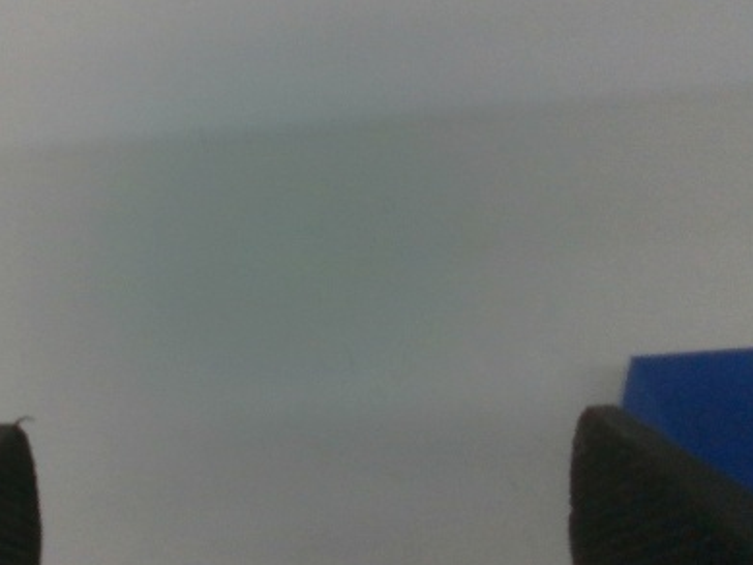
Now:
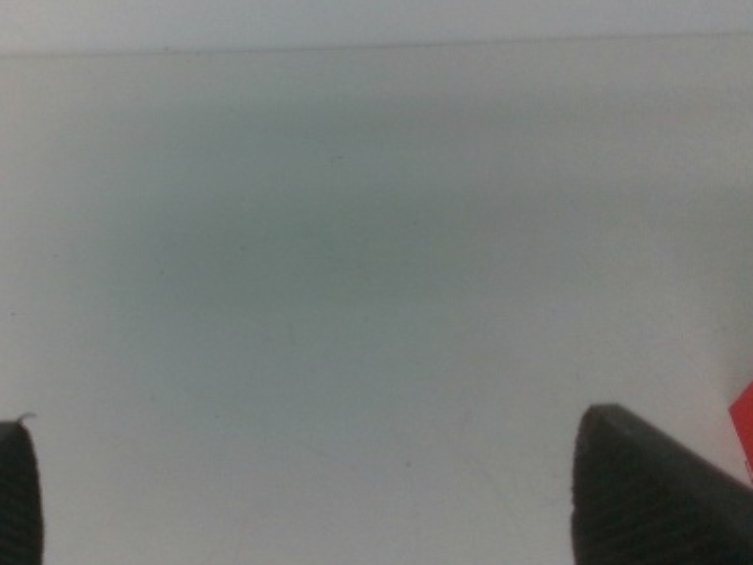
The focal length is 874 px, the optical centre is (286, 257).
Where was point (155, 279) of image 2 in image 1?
[185, 316]
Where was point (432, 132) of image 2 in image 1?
[487, 172]
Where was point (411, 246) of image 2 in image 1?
[478, 268]
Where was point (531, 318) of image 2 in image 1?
[635, 324]
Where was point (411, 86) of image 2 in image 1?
[458, 138]
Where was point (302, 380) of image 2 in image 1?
[363, 401]
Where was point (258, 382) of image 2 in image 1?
[309, 406]
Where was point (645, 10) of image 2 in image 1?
[699, 52]
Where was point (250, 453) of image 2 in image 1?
[303, 480]
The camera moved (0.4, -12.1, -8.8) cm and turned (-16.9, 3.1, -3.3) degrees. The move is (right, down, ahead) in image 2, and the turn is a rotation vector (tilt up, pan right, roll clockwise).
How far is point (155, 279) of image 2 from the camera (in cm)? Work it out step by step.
In image 1: (185, 316)
Lens distortion: small
Without the rotation = (185, 316) rotated by (16.9, -3.1, 3.3) degrees = (138, 46)
Shift in y = 46 − 279 = -233 px
Pixels from centre = 46 − 257 = -211 px
Depth = (focal length × move down − pixels from centre × move ahead) / shift = (874 × (-12.1) − (-211) × (-8.8)) / (-233) = (-10575.4 − 1856.8) / (-233) = -12432.2 / (-233) = 53.4 cm
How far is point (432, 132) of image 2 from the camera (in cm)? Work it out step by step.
In image 1: (487, 172)
Lens distortion: small
Without the rotation = (487, 172) rotated by (16.9, -3.1, 3.3) degrees = (463, -90)
Shift in y = -90 − 132 = -222 px
Pixels from centre = -90 − 257 = -347 px
Depth = (focal length × move down − pixels from centre × move ahead) / shift = (874 × (-12.1) − (-347) × (-8.8)) / (-222) = (-10575.4 − 3053.6) / (-222) = -13629 / (-222) = 61.4 cm
